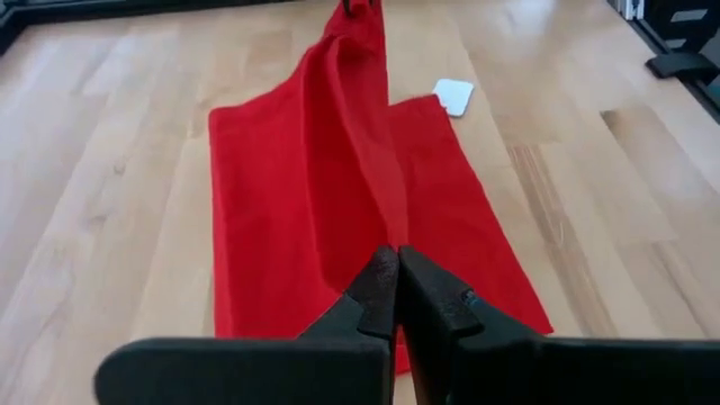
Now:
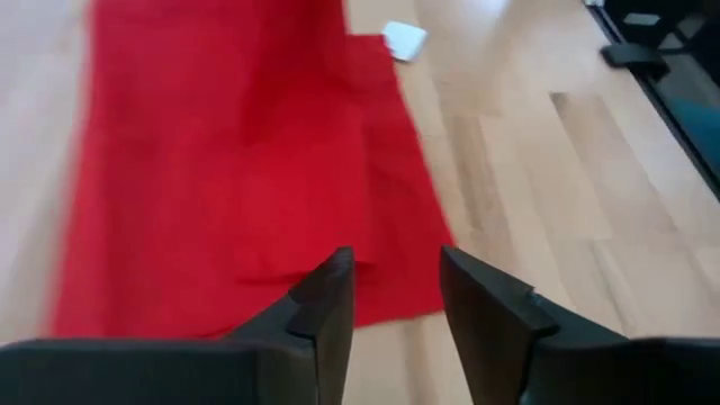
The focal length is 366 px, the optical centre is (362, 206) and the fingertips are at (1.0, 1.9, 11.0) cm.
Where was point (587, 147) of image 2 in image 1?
[642, 157]
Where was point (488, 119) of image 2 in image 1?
[547, 145]
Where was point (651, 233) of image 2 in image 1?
[715, 229]
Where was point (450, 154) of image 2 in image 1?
[517, 179]
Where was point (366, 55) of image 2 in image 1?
[424, 116]
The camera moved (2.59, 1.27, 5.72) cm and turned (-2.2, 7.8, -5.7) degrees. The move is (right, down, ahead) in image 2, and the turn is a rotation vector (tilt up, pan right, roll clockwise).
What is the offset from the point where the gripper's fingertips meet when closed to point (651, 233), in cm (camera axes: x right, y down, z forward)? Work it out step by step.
Match in image 1: (715, 229)
Lens distortion: small
Corrected for the turn = (715, 229) rotated by (2.2, -7.8, 5.7) degrees = (626, 242)
Disparity in x = 626 - 651 = -25 px
Pixels from centre = 626 - 362 = 264 px
Depth = (focal length * move right - pixels from centre * move ahead) / disparity = (366 * 2.59 - 264 * 5.72) / (-25) = (947.94 - 1510.08) / (-25) = -562.14 / (-25) = 22.5 cm
Right of the camera ~ 18.1 cm
Down from the camera ~ 1.7 cm
Offset = (right, down, depth) - fingertips = (18.1, 1.7, 22.5) - (1.0, 1.9, 11.0) = (17.1, -0.2, 11.5) cm
Between the fingers? no
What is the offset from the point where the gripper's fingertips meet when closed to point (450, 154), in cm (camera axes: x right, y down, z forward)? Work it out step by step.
Match in image 1: (517, 179)
Lens distortion: small
Corrected for the turn = (517, 179) rotated by (2.2, -7.8, 5.7) degrees = (464, 179)
Disparity in y = 179 - 154 = 25 px
Pixels from centre = 179 - 206 = -27 px
Depth = (focal length * move down - pixels from centre * move ahead) / disparity = (366 * 1.27 - (-27) * 5.72) / 25 = (464.82 - (-154.44)) / 25 = 619.26 / 25 = 24.8 cm
Right of the camera = (x - centre x) * depth / focal length = (450 - 362) * 24.8 / 366 = 6.0 cm
Down from the camera = (y - centre y) * depth / focal length = (154 - 206) * 24.8 / 366 = -3.5 cm
Offset = (right, down, depth) - fingertips = (6.0, -3.5, 24.8) - (1.0, 1.9, 11.0) = (5.0, -5.4, 13.8) cm
Between the fingers? no
